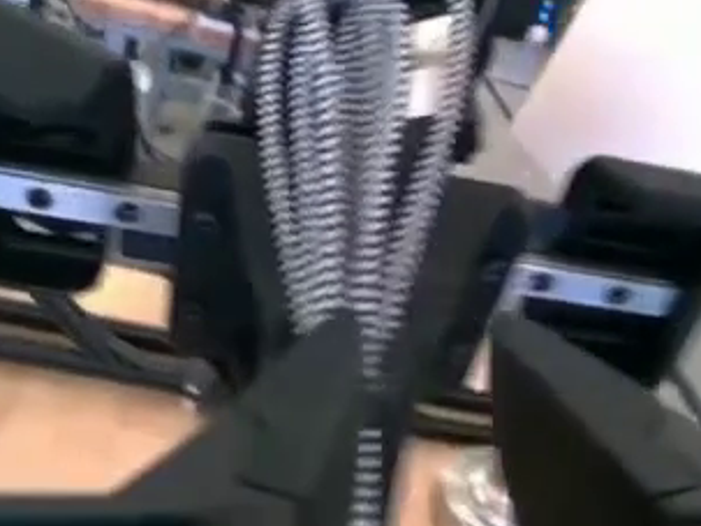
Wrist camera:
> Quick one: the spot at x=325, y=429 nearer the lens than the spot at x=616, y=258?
Yes
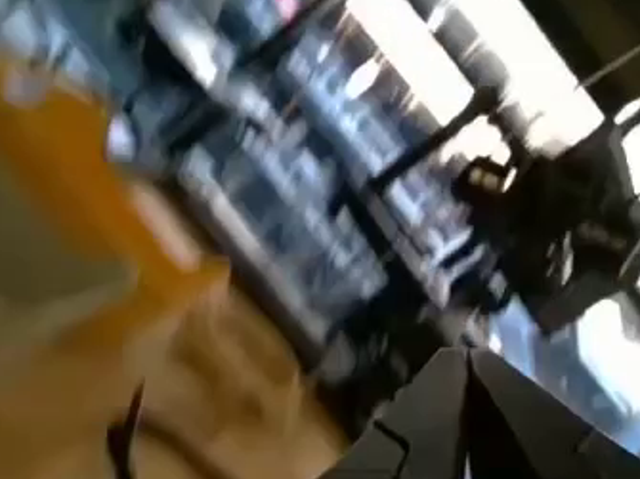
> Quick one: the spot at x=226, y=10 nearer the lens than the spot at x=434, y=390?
No
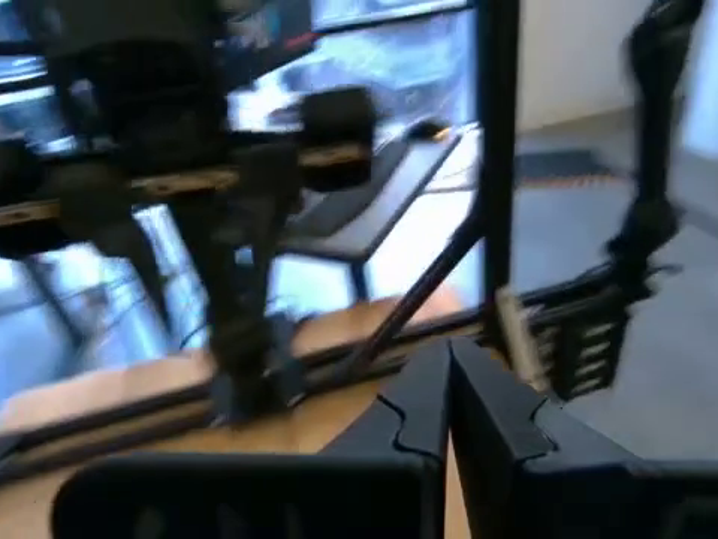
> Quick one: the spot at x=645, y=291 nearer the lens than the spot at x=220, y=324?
No
